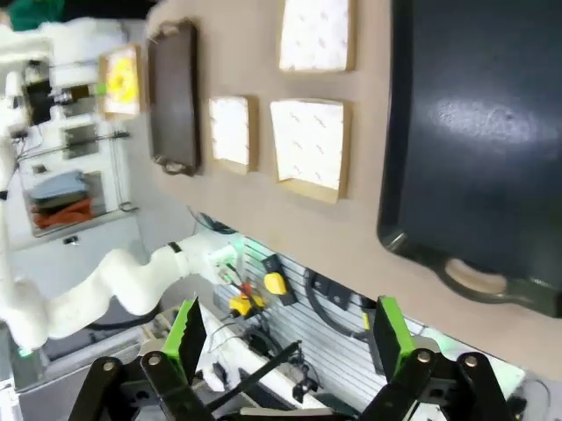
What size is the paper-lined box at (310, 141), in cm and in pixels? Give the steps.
Actual size ≈ 14.7 cm
Endpoints: (310, 100), (310, 196)
Size in the image = 196 - 100 = 96 px
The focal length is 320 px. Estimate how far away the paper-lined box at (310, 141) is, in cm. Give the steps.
Depth = focal length × actual size / size in the image = 320 × 14.7 / 96 = 49.0 cm
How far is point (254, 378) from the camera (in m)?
0.672
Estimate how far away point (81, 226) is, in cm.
347.7
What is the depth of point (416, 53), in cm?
31.9
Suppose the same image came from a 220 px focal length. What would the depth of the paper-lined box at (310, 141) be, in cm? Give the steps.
Depth = focal length × actual size / size in the image = 220 × 14.7 / 96 = 33.7 cm
